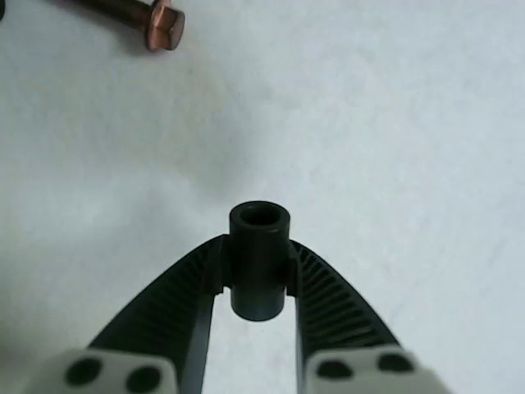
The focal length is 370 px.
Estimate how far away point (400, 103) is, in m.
0.163
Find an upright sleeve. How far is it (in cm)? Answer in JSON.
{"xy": [260, 233], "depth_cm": 11.1}
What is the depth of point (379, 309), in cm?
17.8
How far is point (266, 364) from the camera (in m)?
0.173
